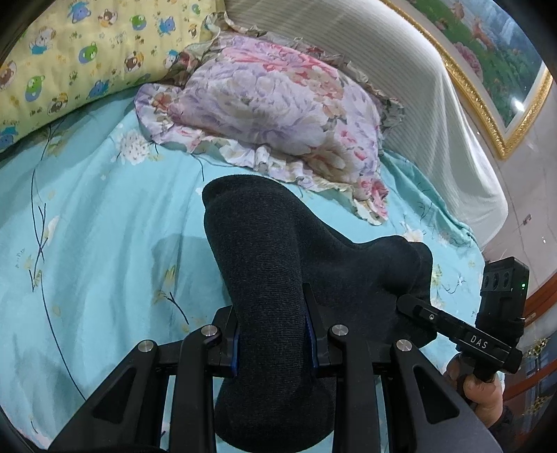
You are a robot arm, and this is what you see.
Depth to the spot at pixel 277,318, please. In centimetres, please. Answer: ~8.8 centimeters
Seen from the camera, which is farther off, the spot at pixel 185,194 or the spot at pixel 182,329? Answer: the spot at pixel 185,194
I'd like the distance from the camera to the spot at pixel 350,205. In centimetres, please. Answer: ~33.6 centimeters
Camera-to-spot at pixel 258,118 range (centimetres)? Answer: ~27.0 centimeters
depth of the spot at pixel 368,113
In centimetres, please. Answer: ~32.8 centimeters
Report the depth value at the spot at pixel 251,211. In centimetres, please. Answer: ~11.0 centimeters
I want to know how far the spot at pixel 182,329 is from the spot at pixel 185,194. In centimetres, please. Answer: ~13.5 centimeters
